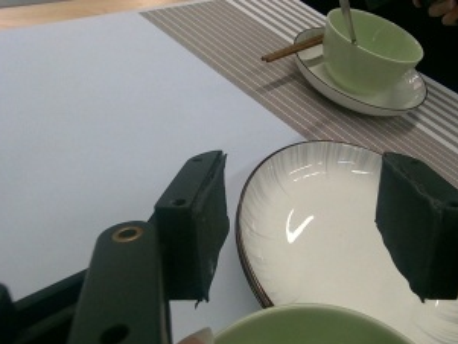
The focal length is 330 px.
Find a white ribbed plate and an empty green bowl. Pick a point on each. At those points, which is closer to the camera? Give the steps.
White ribbed plate: at (324, 229), depth: about 25.7 cm
Empty green bowl: at (324, 335), depth: about 13.3 cm
Comparison: 13.3 < 25.7
Answer: empty green bowl
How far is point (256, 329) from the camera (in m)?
0.12
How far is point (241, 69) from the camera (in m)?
0.39
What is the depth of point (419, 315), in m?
0.22
